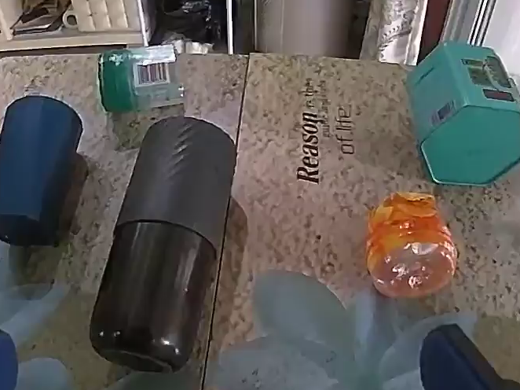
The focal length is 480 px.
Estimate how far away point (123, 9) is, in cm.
167.6
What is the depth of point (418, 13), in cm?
131.2
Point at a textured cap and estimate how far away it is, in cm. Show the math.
Pixel: (184, 169)
Edge pixels: (134, 166), (230, 190)
Size in pixels = √((230 − 134)² + (190 − 166)²) = 99 px
Physical size ≈ 7.2 cm
Distance from the camera = focal length × physical size ÷ size in pixels = 480 × 7.2 ÷ 99 = 34.9 cm
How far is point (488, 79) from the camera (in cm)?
35.3
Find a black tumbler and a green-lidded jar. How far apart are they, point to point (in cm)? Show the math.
Black tumbler: at (171, 222), depth ≈ 31.3 cm
Green-lidded jar: at (140, 76), depth ≈ 44.4 cm
Offset in the image plane ≈ 13.5 cm
Depth offset = 44.4 − 31.3 = 13.1 cm
Distance = √(offset in the image plane² + depth offset²) = √(13.5² + 13.1²) = 18.8 cm
